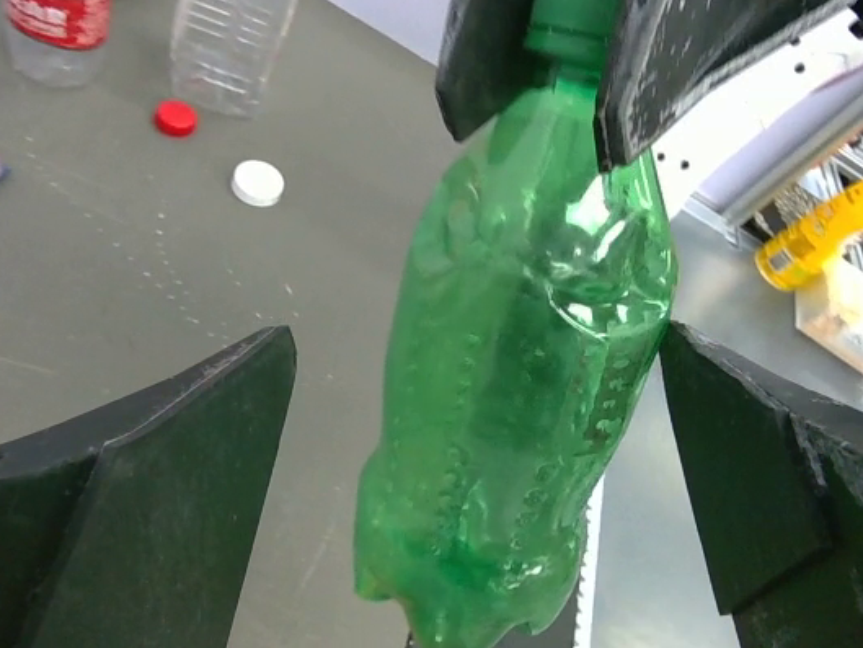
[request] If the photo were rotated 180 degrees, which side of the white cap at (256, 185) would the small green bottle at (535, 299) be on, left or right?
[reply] left
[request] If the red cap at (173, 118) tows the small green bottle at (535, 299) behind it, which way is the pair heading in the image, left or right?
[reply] left
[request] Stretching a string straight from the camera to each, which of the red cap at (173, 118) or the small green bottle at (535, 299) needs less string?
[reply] the small green bottle
